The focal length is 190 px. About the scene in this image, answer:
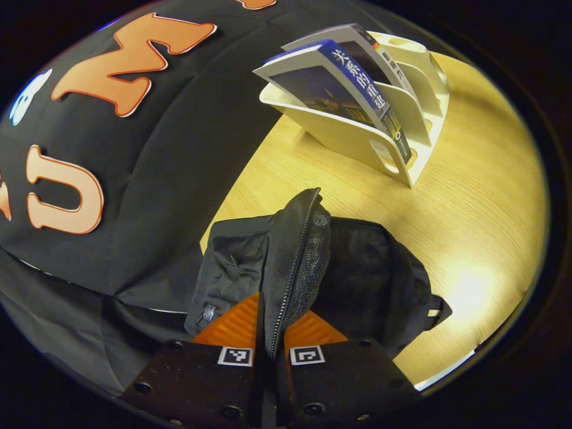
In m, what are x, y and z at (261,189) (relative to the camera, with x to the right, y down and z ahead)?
(-0.065, -0.077, 0.514)

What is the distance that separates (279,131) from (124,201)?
52.5cm

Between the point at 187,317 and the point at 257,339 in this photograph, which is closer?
the point at 257,339

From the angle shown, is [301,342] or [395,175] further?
[395,175]

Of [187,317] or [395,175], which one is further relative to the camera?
[187,317]

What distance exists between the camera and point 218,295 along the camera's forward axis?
32.6 centimetres

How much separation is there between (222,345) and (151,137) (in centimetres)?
51.1

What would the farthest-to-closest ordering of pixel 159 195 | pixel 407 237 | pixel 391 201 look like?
1. pixel 159 195
2. pixel 391 201
3. pixel 407 237

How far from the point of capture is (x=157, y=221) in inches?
20.62

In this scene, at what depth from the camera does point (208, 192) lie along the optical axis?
58.7cm

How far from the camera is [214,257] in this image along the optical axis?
1.270 feet

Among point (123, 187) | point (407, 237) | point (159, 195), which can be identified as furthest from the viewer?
point (159, 195)

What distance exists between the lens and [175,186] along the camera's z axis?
49.3cm

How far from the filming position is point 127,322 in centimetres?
46.8

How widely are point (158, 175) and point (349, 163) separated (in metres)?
0.483

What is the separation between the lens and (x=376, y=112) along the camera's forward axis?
167mm

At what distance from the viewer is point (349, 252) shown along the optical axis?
0.237 m

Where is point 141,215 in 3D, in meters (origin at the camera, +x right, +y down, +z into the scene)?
(-0.445, 0.000, 0.468)

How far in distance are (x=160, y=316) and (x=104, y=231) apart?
0.545 meters

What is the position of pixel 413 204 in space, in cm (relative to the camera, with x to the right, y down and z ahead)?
(19.5, -1.8, 24.3)

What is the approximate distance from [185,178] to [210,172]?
0.261ft

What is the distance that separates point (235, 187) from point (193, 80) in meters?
0.413

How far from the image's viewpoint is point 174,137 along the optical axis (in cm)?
39.7
